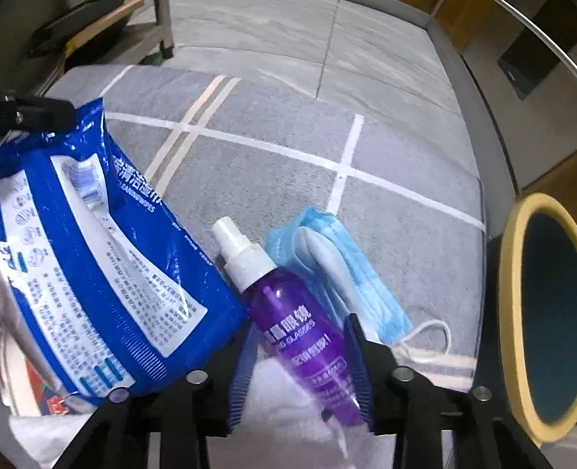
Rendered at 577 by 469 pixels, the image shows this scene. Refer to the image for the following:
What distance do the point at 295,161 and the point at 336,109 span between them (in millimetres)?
74

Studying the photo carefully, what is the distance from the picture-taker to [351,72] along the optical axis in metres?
0.620

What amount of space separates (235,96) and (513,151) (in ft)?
1.920

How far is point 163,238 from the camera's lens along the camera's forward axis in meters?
0.132

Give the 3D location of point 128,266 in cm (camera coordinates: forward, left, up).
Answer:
(11.4, 7.8, -1.4)

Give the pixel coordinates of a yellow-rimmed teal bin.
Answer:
(553, 315)

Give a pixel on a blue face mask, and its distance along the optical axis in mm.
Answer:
[346, 267], 128 mm

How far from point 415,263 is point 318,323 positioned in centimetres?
9.6

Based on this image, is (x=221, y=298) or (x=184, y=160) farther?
(x=184, y=160)

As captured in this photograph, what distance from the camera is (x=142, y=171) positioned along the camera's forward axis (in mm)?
173

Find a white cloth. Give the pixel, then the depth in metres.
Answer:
[285,412], 0.127 metres

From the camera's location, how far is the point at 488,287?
172 millimetres

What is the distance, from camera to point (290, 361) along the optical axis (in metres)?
0.112

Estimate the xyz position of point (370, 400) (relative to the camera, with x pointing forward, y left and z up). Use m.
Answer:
(0.067, -0.025, -0.050)

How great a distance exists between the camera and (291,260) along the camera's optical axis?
0.128 metres

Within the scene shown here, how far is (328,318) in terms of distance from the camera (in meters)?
0.121

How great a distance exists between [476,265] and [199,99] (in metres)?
0.266

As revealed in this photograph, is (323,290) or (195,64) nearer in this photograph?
(323,290)

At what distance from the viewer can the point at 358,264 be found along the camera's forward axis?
0.435 feet

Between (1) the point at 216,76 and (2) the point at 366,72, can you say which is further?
(2) the point at 366,72

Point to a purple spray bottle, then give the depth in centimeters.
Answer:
(302, 328), 11.1 centimeters
